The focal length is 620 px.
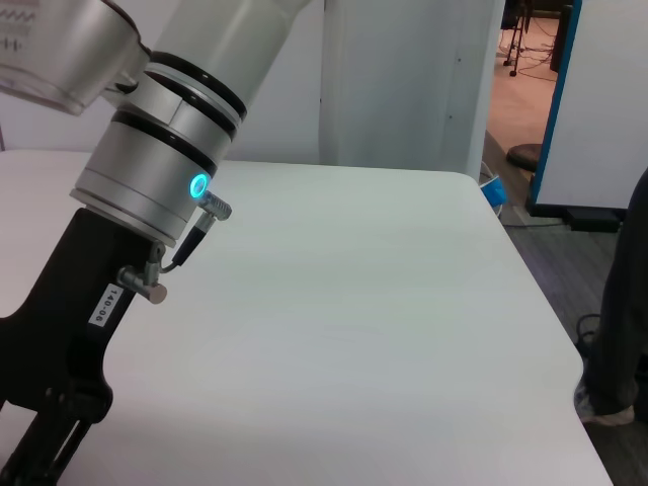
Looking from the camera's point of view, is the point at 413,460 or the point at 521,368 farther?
the point at 521,368

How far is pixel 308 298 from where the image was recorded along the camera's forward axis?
47.9 centimetres

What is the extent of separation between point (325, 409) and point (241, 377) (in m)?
0.060

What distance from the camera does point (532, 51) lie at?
13.507ft

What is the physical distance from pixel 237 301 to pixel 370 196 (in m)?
0.250

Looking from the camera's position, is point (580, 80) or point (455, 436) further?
point (580, 80)

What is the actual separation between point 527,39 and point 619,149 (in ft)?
7.928

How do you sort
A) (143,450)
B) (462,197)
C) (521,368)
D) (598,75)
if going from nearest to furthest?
(143,450) < (521,368) < (462,197) < (598,75)

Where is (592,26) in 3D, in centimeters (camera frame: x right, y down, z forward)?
(78.6, -62.9, 177.7)

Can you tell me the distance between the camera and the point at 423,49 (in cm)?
74.3

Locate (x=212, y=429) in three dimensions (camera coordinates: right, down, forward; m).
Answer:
(-0.059, 0.104, 0.351)

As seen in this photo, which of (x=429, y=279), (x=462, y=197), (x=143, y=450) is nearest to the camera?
(x=143, y=450)

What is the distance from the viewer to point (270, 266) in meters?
0.521

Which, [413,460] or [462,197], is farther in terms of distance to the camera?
[462,197]

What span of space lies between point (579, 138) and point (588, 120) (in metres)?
0.057

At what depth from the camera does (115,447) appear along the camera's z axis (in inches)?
13.27

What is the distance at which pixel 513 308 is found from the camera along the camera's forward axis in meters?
0.480

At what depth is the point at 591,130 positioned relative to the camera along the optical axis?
6.318ft

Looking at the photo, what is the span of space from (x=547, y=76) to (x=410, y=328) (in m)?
3.848

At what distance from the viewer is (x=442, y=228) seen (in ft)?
1.986

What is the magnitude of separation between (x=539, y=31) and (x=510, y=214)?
2.411m

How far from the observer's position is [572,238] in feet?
6.762

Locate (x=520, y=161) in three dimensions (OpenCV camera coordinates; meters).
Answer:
(0.852, -0.358, 2.595)
